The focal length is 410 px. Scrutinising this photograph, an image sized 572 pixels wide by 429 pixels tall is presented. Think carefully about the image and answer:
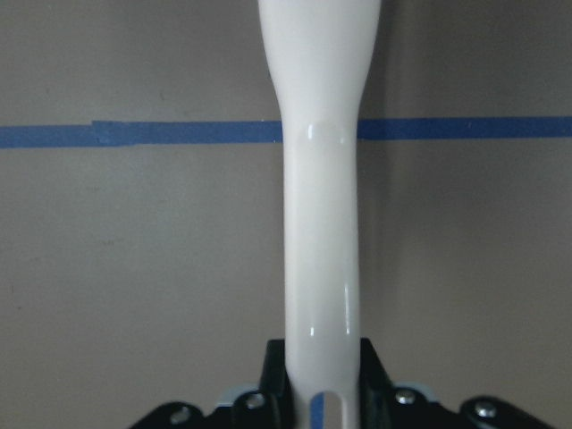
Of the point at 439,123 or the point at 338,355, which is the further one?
the point at 439,123

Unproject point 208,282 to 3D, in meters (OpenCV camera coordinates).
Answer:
(-0.042, 0.036, 0.211)

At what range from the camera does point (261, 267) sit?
0.210 meters

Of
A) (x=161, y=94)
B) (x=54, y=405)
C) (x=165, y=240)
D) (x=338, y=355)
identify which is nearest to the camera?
(x=338, y=355)

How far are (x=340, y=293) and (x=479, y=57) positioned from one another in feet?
0.419

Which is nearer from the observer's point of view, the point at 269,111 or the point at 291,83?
the point at 291,83

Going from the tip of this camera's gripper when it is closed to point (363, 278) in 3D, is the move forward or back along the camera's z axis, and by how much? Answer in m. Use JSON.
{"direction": "forward", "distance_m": 0.055}

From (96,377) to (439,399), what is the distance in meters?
0.195

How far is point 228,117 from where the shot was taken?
186 millimetres

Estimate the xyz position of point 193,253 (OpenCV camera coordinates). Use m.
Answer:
(-0.049, 0.021, 0.205)

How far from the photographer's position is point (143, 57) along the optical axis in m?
0.176

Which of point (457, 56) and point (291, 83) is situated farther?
point (457, 56)

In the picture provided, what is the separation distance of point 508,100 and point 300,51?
0.112 metres

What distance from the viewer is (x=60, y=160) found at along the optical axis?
18.8cm

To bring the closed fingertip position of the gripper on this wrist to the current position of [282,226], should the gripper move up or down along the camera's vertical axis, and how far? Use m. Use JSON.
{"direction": "up", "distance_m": 0.053}

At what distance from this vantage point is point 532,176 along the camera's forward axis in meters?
0.203

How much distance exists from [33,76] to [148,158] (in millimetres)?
58

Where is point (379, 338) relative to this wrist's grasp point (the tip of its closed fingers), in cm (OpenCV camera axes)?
(3.7, 0.9, 6.7)

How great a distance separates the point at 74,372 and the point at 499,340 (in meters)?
0.235

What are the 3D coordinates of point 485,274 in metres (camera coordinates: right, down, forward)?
(0.103, 0.033, 0.218)

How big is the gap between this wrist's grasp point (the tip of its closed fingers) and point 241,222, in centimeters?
7.7

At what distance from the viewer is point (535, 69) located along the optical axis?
187mm

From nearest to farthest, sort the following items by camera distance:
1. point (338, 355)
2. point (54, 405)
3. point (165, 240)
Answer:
point (338, 355) → point (165, 240) → point (54, 405)

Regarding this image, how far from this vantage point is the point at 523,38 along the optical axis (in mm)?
183

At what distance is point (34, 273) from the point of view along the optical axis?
0.671 ft

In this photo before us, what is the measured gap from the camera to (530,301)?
225 mm

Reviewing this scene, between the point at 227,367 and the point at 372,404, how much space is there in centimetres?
12.3
